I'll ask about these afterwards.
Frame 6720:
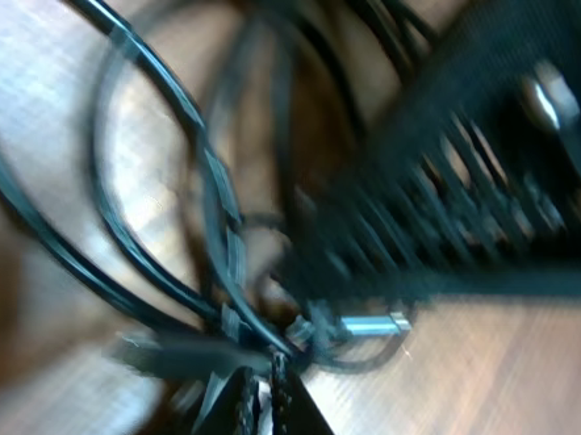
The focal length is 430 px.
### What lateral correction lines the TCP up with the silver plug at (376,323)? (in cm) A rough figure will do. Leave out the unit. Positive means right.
4

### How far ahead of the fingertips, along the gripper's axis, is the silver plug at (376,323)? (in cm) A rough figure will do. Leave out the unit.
6

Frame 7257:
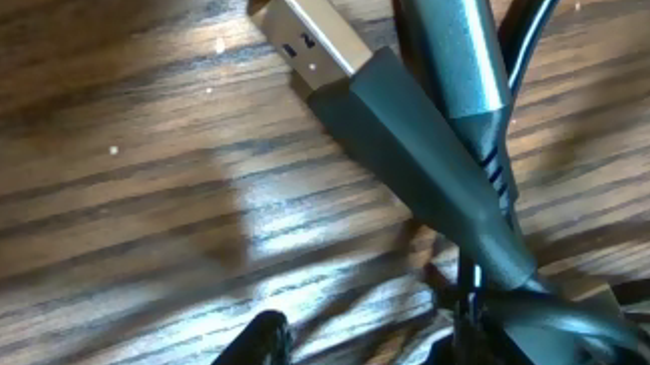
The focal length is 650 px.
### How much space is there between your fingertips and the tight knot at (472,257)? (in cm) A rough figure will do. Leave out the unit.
2

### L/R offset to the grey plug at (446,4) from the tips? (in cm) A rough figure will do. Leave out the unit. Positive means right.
1

